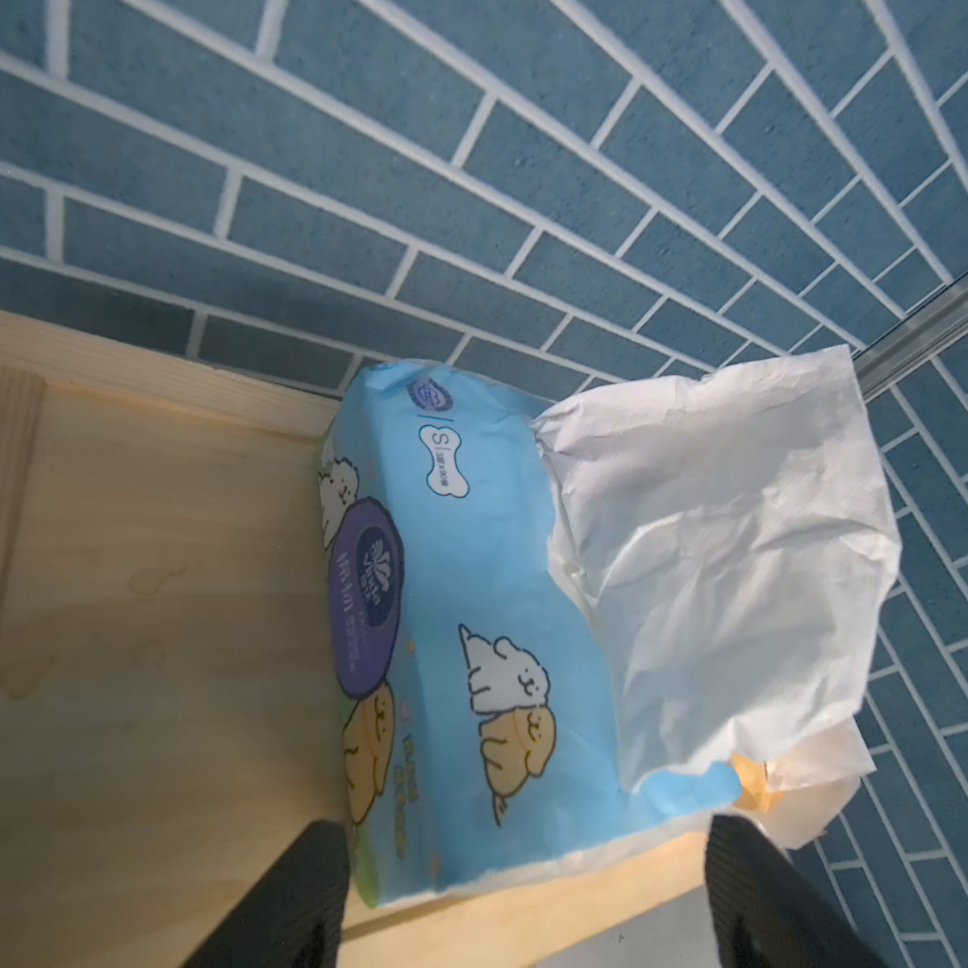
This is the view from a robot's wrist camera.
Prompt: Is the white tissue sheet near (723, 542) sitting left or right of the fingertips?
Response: right

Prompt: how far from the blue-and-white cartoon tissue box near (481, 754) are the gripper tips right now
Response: 1.0 inches

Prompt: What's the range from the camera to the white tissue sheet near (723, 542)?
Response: 6.0 inches

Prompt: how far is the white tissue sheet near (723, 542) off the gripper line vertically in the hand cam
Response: 0.5 inches up

